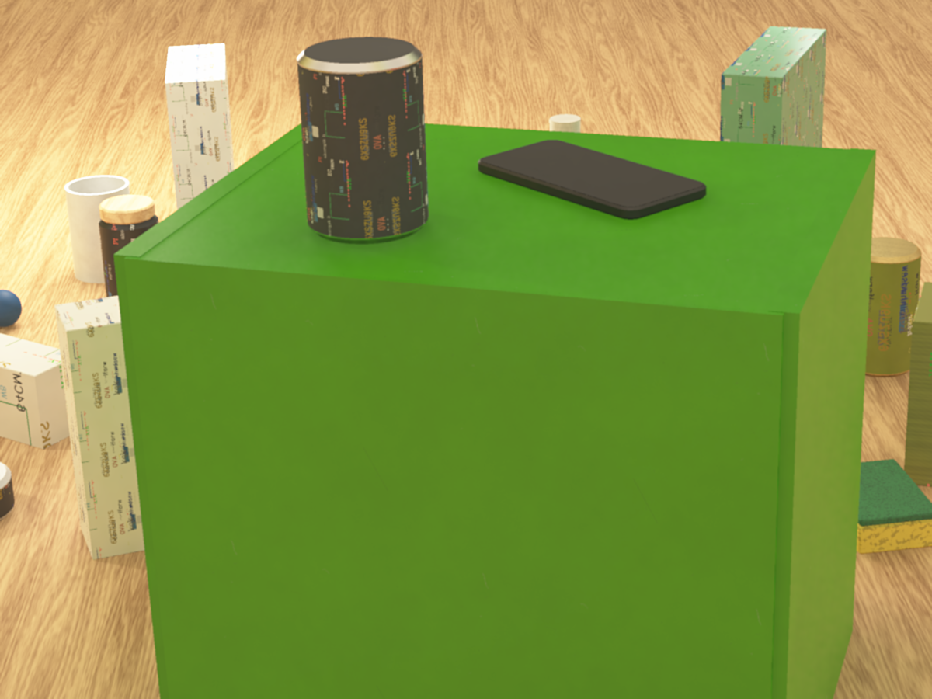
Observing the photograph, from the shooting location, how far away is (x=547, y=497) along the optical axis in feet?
3.761

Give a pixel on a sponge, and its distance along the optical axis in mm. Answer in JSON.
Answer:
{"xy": [891, 509], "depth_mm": 1580}

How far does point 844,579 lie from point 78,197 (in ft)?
3.602

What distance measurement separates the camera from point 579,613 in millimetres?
1169

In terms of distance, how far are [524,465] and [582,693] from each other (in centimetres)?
15.1

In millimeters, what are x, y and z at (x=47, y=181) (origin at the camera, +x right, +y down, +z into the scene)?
(-541, -217, 2572)

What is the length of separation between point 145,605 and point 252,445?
387 mm

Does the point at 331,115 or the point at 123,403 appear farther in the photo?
the point at 123,403

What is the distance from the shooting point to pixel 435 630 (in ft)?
3.956

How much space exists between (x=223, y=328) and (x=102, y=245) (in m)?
0.985

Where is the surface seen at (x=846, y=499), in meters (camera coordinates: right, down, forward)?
(0.258, 0.101, 1.350)

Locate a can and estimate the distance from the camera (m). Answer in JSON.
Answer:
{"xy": [363, 139], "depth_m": 1.158}

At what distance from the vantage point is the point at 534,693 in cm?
120.0

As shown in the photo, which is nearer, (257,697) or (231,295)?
(231,295)

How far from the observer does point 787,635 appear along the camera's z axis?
1.135 metres

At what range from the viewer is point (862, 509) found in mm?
1581

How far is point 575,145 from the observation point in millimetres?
1334

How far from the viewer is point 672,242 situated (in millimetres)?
1172

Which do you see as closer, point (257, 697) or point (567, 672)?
point (567, 672)
